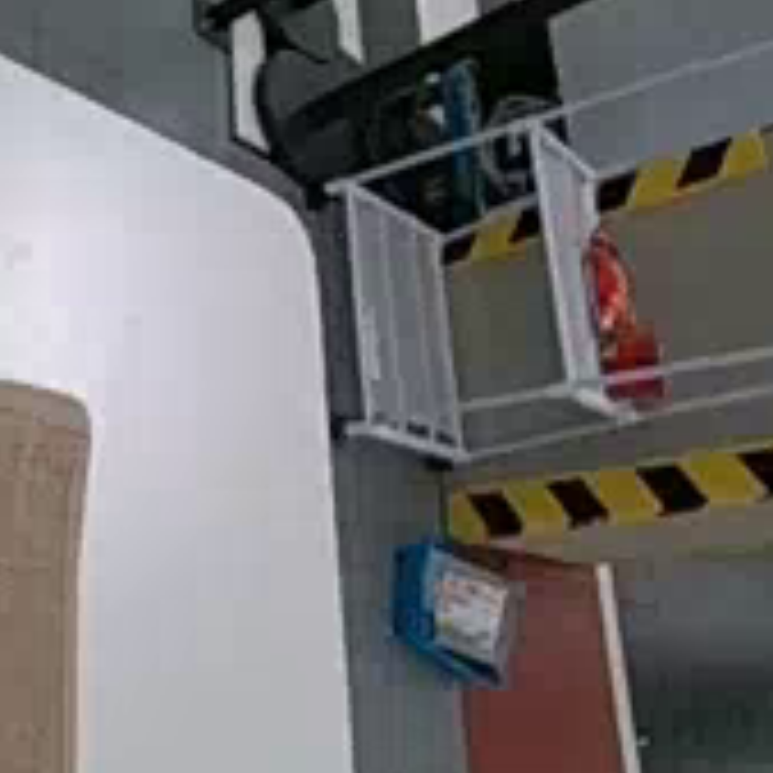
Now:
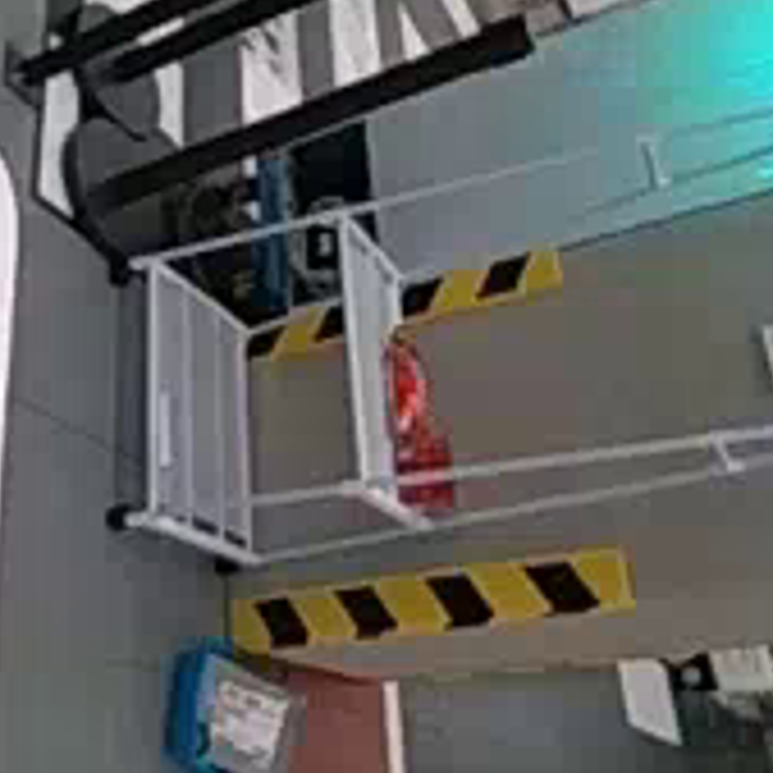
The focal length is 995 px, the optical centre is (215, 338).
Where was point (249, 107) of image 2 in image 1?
[423, 7]
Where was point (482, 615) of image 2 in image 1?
[695, 501]
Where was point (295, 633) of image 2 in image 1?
[509, 524]
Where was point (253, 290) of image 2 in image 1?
[445, 197]
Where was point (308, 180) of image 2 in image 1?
[490, 75]
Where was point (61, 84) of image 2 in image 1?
[246, 24]
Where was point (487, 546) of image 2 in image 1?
[697, 435]
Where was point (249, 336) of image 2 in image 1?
[443, 243]
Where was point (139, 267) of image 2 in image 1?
[335, 191]
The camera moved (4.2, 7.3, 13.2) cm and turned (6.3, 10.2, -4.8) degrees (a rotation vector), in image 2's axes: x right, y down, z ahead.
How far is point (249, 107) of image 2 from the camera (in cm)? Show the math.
In image 1: (423, 7)
Lens distortion: small
Without the rotation = (423, 7) rotated by (-6.3, -10.2, 4.8) degrees = (261, 141)
Shift in y = 141 - 107 = 34 px
Pixels from centre = 141 - 338 = -197 px
Depth = (focal length * move down - pixels from centre * move ahead) / shift = (995 * 7.3 - (-197) * 13.2) / 34 = (7263.5 - (-2600.4)) / 34 = 9863.9 / 34 = 290.1 cm
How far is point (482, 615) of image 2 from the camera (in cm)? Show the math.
In image 1: (695, 501)
Lens distortion: small
Without the rotation = (695, 501) rotated by (-6.3, -10.2, 4.8) degrees = (482, 633)
Shift in y = 633 - 615 = 18 px
Pixels from centre = 633 - 338 = 295 px
Depth = (focal length * move down - pixels from centre * move ahead) / shift = (995 * 7.3 - 295 * 13.2) / 18 = (7263.5 - 3894) / 18 = 3369.5 / 18 = 187.2 cm
